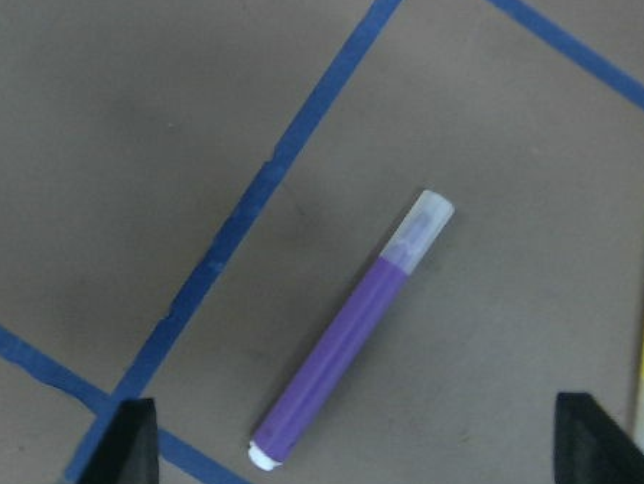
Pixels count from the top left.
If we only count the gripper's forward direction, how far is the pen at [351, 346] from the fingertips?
96 millimeters
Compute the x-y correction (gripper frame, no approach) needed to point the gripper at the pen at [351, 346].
right 7 millimeters; down 21 millimeters
